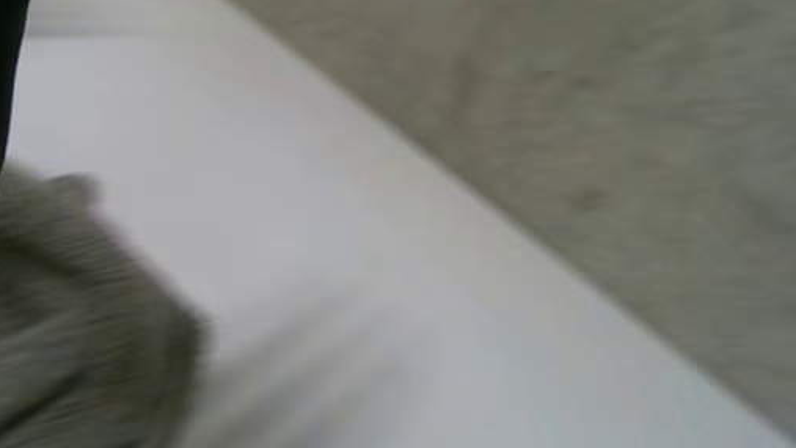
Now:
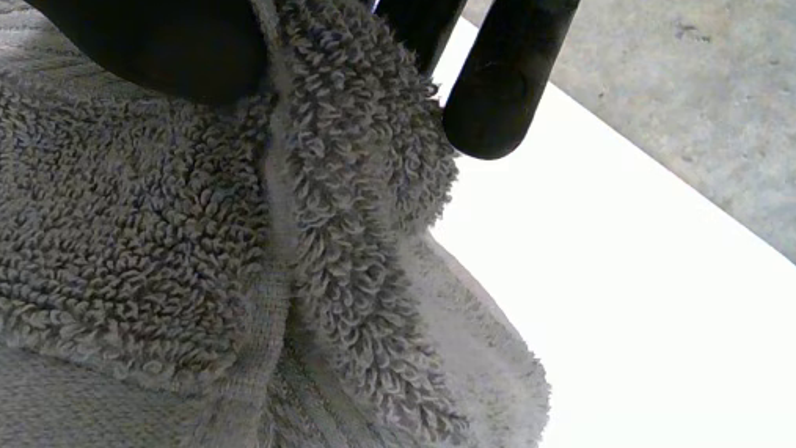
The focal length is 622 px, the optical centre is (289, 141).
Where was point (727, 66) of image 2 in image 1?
out of view
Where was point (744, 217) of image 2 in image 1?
out of view
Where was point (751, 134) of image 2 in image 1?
out of view
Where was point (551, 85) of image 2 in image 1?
[669, 347]
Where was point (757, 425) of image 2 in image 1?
out of view
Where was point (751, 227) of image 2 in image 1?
out of view
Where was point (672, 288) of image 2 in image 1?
out of view
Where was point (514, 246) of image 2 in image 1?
out of view
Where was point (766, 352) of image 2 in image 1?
out of view
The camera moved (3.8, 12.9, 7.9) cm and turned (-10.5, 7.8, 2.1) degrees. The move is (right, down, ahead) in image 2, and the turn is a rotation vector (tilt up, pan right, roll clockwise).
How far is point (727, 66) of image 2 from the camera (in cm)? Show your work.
In image 1: out of view, so can't triangulate
Estimated depth ~ 53.7 cm
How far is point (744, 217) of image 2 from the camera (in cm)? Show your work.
In image 1: out of view, so can't triangulate
Estimated depth ~ 56.7 cm
